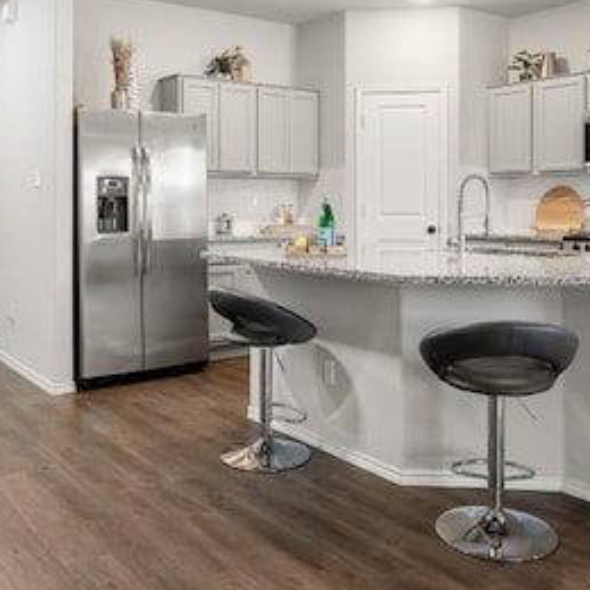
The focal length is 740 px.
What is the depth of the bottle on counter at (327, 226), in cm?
375.8
